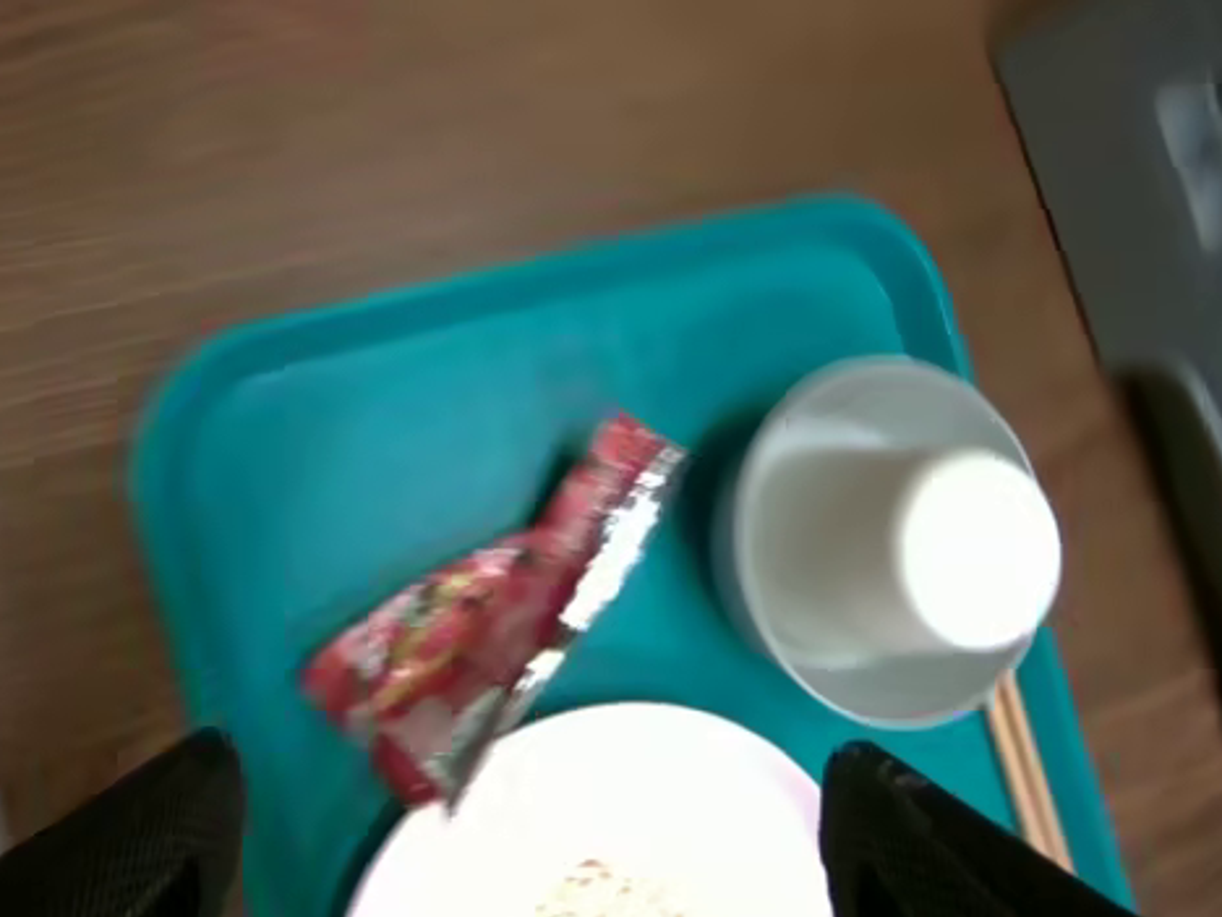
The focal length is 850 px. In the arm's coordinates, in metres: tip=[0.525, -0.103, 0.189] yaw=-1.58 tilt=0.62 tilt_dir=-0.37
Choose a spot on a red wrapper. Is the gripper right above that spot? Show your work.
Red wrapper: pixel (481, 620)
Going straight down, the gripper lands at: (391, 644)
Error right in the image ≈ 0.029 m
Error up in the image ≈ 0.007 m
Image right, in the arm's axes = (cos(yaw), sin(yaw)) = (cos(-1.58), sin(-1.58)) = (-0.009, -1.000)
Image up, in the arm's axes = (-sin(yaw), cos(yaw)) = (1.000, -0.009)
Move = error right * image right + error up * image up = 0.029 * (-0.009, -1.000) + 0.007 * (1.000, -0.009) = (0.007, -0.029) m
Target = tip + move = (0.525, -0.103) + (0.007, -0.029) = (0.532, -0.132) m
Length of the move = sqrt(0.007^2 + (-0.029)^2) = 0.030 m
Lined up (within 0.02 m)? 0.030 >= 0.02, so no
